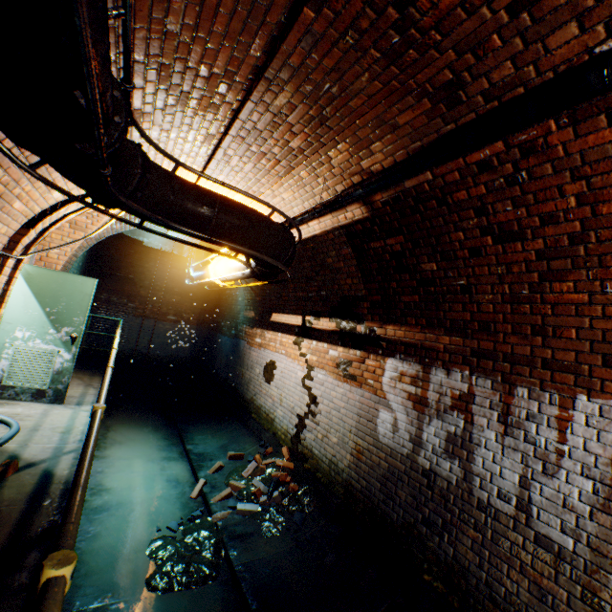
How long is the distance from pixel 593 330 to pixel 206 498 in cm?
529

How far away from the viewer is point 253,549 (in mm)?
3844

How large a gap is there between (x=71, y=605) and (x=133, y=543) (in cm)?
88

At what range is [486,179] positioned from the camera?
250 centimetres

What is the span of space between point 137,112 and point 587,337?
13.8 ft

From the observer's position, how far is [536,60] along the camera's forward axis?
180cm

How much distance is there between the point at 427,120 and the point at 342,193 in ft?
3.07

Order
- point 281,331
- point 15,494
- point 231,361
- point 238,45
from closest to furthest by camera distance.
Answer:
1. point 238,45
2. point 15,494
3. point 281,331
4. point 231,361

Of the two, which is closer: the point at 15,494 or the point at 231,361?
the point at 15,494

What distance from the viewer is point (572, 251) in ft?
7.59

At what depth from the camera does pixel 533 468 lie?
256 centimetres

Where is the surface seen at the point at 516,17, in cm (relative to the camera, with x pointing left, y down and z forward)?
(-115, -158, 167)

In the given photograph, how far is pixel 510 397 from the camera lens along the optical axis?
2797 millimetres

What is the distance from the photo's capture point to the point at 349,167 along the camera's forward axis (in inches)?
130

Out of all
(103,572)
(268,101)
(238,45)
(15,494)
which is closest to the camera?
(238,45)

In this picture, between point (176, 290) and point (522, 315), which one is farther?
point (176, 290)

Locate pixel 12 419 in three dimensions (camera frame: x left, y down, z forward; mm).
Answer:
(3796, 1468, 3963)

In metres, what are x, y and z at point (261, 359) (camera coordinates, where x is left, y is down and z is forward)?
(1.12, 1.33, 7.70)

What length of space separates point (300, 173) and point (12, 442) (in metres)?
4.66

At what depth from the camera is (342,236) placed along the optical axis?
4.30 meters

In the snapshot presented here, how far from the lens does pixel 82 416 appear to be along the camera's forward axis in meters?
4.70

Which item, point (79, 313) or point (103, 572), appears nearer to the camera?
point (103, 572)

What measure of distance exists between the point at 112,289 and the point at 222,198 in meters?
10.5
